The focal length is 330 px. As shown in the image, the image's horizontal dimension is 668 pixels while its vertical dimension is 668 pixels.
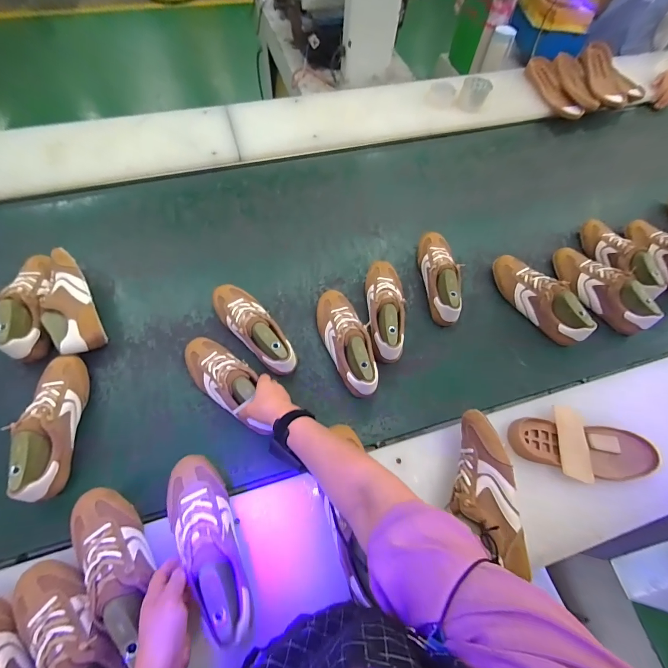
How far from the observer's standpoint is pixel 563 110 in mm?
1154

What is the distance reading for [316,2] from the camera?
1.138 metres

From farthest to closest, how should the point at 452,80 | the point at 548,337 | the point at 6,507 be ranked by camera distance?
1. the point at 452,80
2. the point at 548,337
3. the point at 6,507

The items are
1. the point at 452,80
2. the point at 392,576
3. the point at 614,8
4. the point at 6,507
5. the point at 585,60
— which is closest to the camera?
the point at 392,576

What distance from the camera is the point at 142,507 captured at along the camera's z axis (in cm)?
61.3

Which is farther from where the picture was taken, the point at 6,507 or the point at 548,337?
the point at 548,337

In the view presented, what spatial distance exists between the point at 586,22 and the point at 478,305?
4.672 feet

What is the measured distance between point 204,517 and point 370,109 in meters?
1.244

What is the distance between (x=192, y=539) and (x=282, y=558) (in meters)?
0.152

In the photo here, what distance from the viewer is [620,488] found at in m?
0.606

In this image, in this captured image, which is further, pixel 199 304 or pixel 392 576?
pixel 199 304

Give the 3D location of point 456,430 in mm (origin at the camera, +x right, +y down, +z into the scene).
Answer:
(223, 176, 600)

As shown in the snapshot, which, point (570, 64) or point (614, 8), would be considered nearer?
point (570, 64)

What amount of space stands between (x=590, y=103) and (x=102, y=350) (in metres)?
1.668

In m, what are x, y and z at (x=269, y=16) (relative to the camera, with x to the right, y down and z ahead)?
(-0.285, -1.393, 1.453)

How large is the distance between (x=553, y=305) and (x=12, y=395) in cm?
116.0

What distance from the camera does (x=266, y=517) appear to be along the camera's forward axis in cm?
55.5

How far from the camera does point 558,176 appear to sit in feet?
3.688

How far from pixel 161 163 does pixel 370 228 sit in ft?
2.088

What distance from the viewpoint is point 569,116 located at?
1.154 metres

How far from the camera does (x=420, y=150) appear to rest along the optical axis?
1103mm

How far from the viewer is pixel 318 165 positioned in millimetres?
1005

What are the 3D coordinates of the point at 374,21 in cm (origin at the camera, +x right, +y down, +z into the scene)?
(12.5, -96.3, 101.9)
